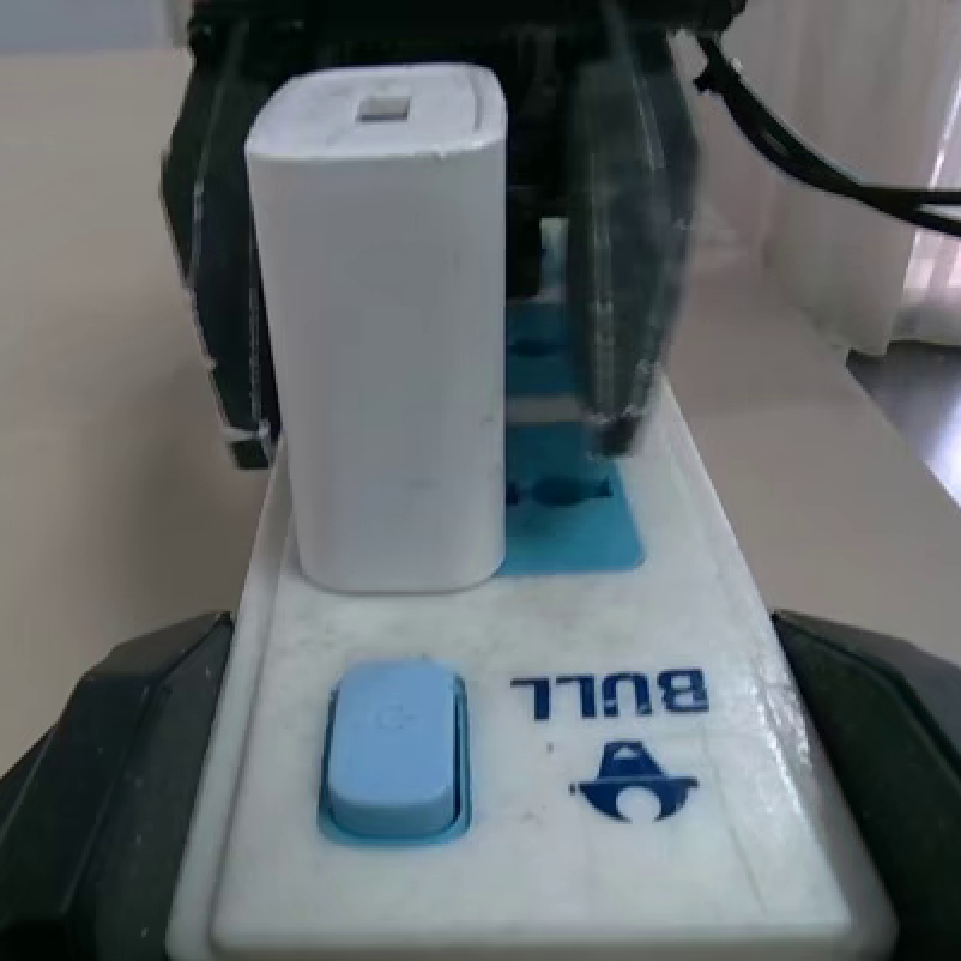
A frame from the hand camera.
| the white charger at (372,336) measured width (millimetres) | 22 |
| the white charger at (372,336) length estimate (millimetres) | 54 |
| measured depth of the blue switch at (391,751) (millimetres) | 80 |
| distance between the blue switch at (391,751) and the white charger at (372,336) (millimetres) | 37 |
